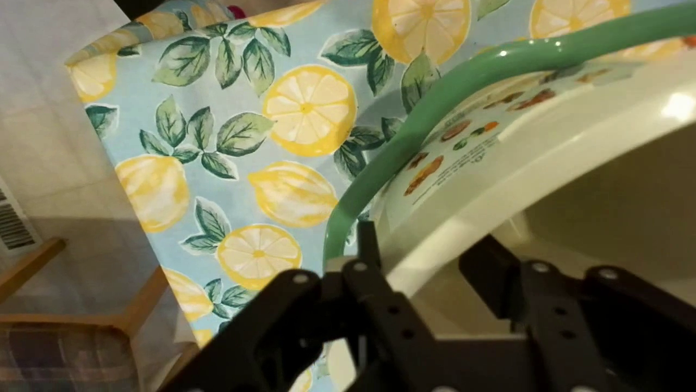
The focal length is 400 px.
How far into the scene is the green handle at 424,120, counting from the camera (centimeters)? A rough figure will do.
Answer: 21 cm
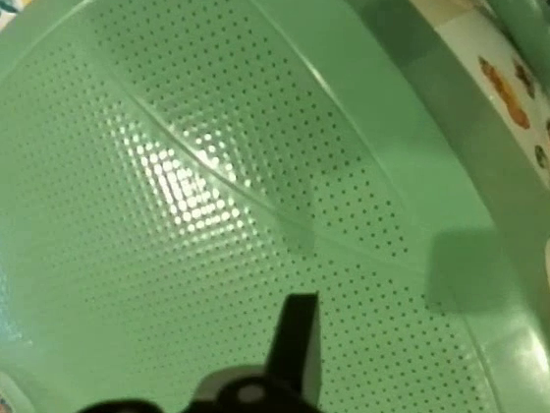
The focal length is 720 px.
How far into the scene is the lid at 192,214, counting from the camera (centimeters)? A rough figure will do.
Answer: 21 cm
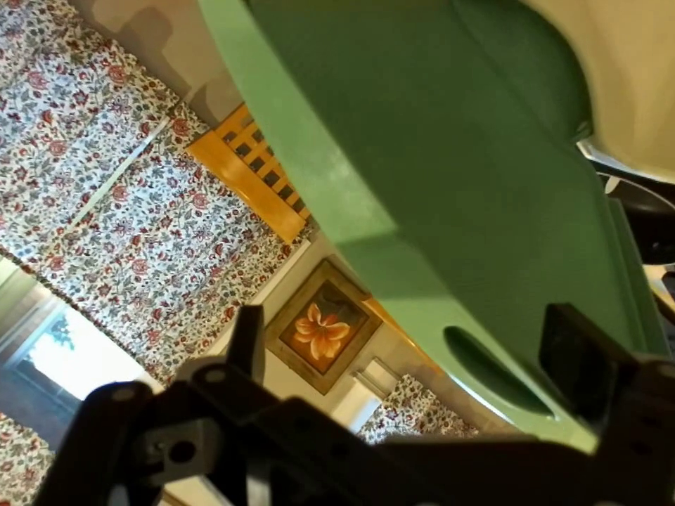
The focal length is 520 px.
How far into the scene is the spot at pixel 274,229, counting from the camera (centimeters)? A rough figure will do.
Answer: 167 cm
